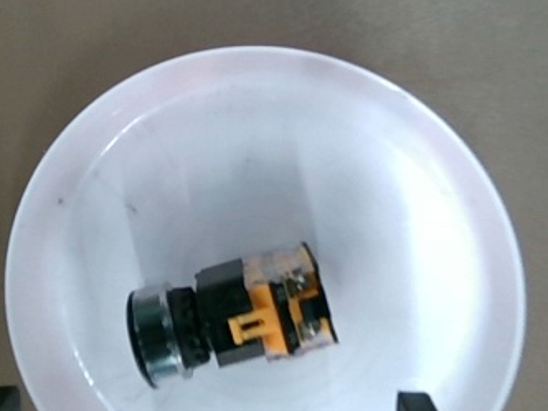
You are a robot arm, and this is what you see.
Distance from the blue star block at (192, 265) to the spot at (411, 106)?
not in the image
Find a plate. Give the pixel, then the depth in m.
(220, 108), 0.230m
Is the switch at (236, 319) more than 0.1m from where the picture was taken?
yes
